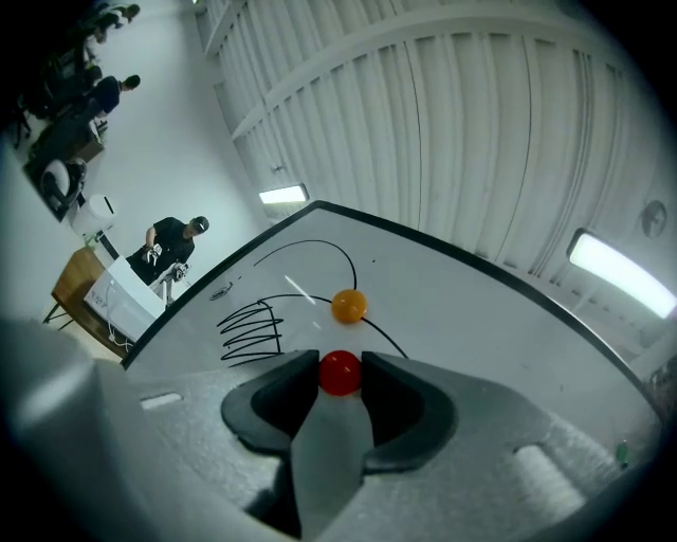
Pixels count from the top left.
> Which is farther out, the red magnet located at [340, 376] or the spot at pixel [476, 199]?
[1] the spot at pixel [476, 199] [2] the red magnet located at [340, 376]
[1] the spot at pixel [476, 199]
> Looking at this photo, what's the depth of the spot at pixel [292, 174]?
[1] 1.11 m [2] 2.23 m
[2] 2.23 m
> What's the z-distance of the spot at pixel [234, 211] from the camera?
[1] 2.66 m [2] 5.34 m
[1] 2.66 m
